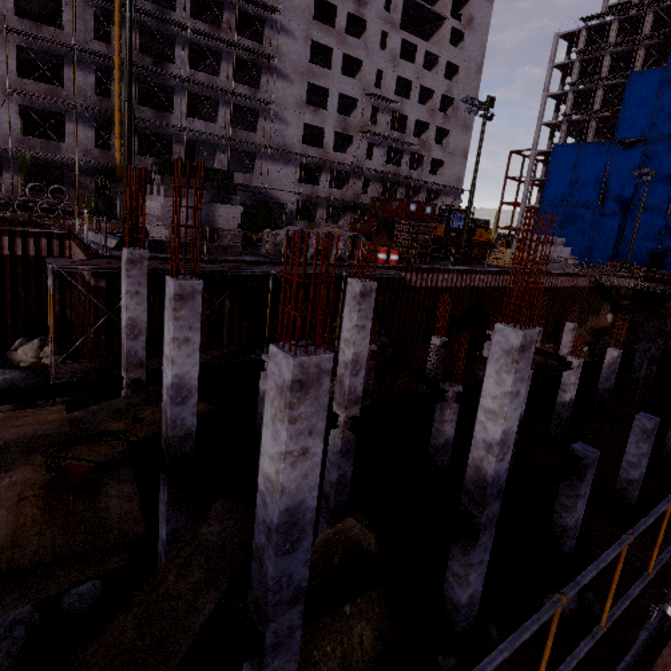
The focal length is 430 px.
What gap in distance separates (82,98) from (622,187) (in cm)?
5866

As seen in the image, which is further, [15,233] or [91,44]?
[91,44]

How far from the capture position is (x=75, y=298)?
22050mm

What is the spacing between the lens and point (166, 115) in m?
37.0

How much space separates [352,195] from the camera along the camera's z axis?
50340mm

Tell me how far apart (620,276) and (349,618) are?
47.9 m

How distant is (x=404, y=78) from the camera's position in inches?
1962

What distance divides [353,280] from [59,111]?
1339 inches

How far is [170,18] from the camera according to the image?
110 feet

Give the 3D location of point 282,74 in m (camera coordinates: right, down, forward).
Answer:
(-5.20, -26.24, 41.48)

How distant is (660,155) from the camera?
156 feet

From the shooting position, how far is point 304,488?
5880 mm

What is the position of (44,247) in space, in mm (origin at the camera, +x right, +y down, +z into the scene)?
(-14646, -4514, 22053)

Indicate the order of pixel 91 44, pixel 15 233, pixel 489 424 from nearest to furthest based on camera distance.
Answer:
pixel 489 424 → pixel 15 233 → pixel 91 44

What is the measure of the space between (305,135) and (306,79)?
33.7 feet

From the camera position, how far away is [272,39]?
39924mm

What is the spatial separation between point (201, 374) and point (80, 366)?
4831 mm

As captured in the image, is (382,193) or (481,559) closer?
(481,559)

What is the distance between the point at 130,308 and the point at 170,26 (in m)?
33.9

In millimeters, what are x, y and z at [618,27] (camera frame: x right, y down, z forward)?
(36860, -40172, 51736)

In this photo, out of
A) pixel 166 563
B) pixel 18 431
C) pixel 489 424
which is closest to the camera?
pixel 166 563

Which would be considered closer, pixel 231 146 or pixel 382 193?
pixel 231 146

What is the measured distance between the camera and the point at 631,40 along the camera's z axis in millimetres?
49533
